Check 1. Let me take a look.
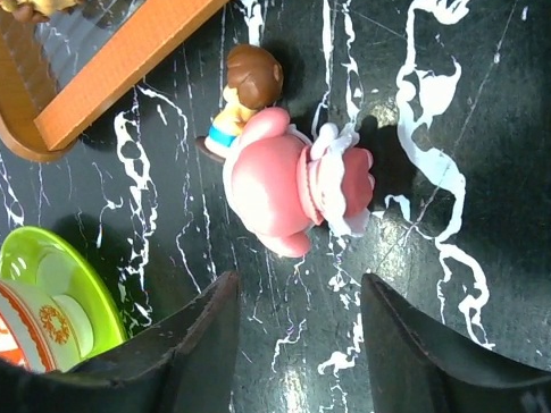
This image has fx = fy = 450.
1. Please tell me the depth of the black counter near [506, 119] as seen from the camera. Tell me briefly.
Maybe 14.5 cm.
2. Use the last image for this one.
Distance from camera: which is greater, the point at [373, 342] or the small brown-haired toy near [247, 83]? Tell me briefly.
My answer is the small brown-haired toy near [247, 83].
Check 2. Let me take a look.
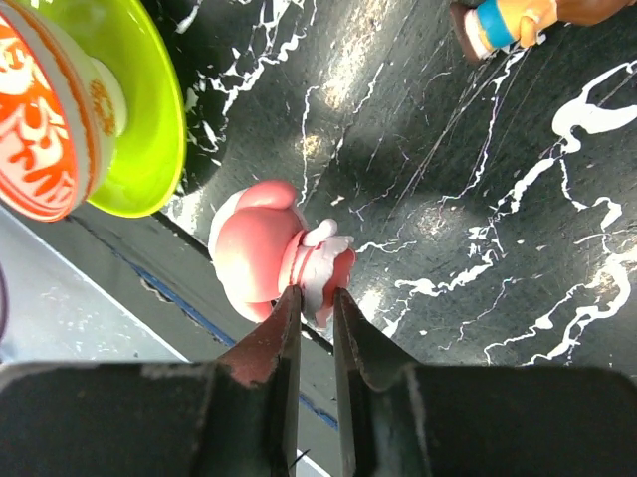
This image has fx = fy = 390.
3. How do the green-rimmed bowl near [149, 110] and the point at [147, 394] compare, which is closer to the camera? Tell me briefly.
It looks like the point at [147, 394] is nearer.
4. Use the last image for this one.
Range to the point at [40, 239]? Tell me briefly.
36.0 cm.
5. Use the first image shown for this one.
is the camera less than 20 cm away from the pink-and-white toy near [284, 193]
Yep
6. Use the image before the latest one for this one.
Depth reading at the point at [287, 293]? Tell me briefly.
The camera is 21.8 cm from the point at [287, 293].
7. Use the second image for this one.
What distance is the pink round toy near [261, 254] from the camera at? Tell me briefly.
About 14.0 cm from the camera.
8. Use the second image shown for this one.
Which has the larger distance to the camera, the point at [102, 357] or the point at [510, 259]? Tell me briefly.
The point at [102, 357] is further.
